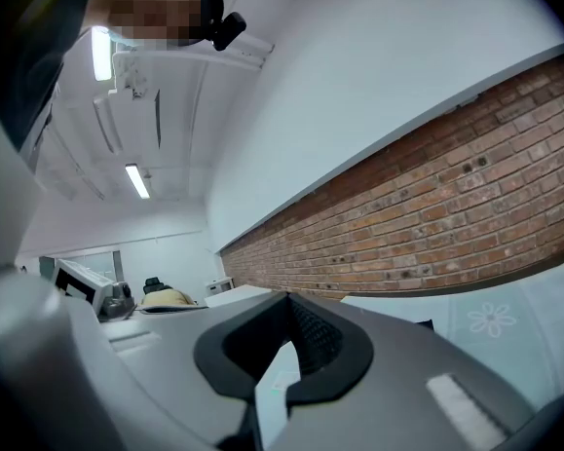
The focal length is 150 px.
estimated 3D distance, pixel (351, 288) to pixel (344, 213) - 1.5 feet
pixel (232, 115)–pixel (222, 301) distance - 7.3 feet
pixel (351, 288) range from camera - 2.6 feet
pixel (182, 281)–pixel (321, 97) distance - 14.3 feet
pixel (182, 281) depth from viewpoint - 10.6 feet
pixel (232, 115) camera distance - 5.2 feet
